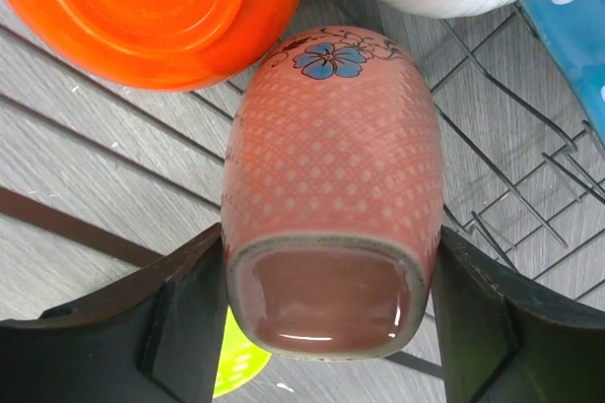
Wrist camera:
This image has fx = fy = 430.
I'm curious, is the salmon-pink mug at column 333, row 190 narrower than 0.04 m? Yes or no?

no

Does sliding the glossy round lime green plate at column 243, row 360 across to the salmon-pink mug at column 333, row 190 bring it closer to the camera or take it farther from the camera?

closer

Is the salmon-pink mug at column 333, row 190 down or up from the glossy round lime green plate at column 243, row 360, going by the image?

up

